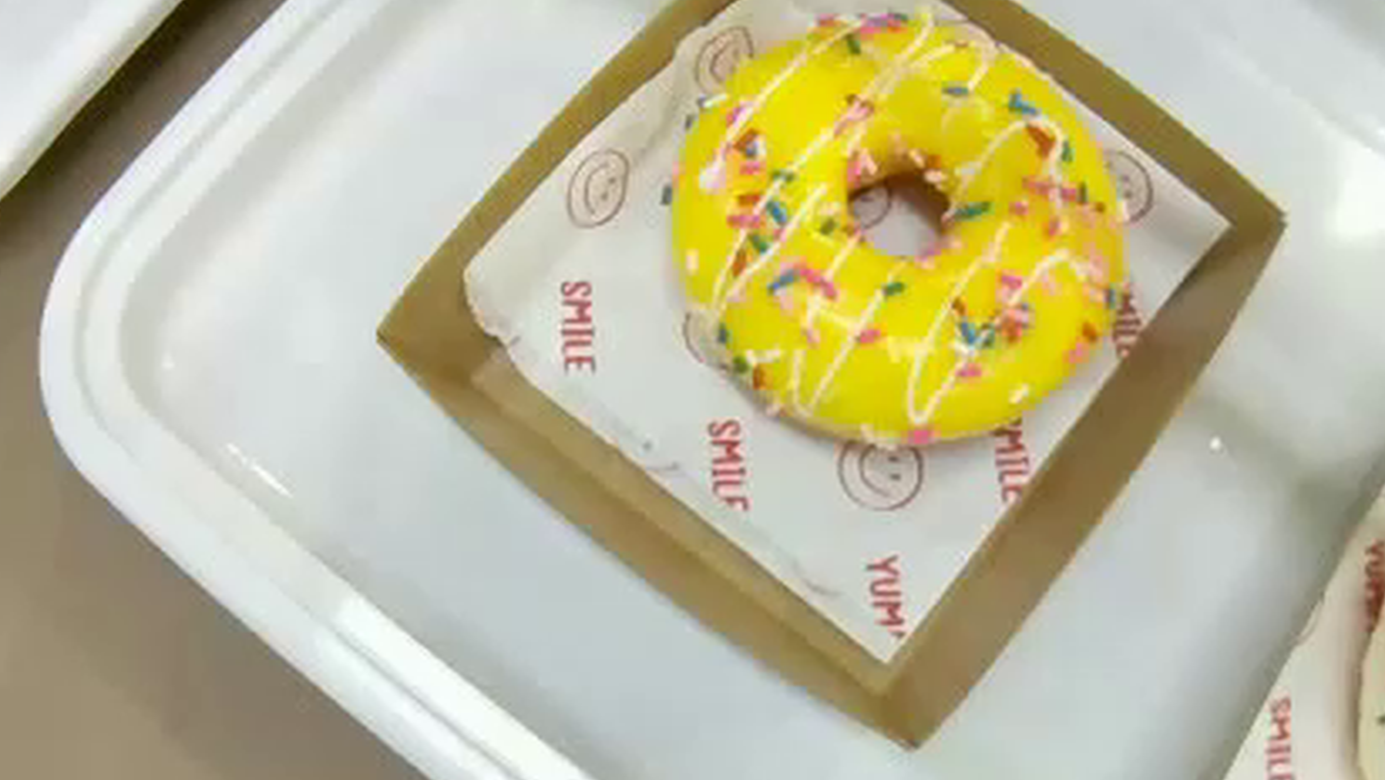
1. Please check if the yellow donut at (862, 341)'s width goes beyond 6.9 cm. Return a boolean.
True
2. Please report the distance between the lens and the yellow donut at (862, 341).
Roughly 22 cm
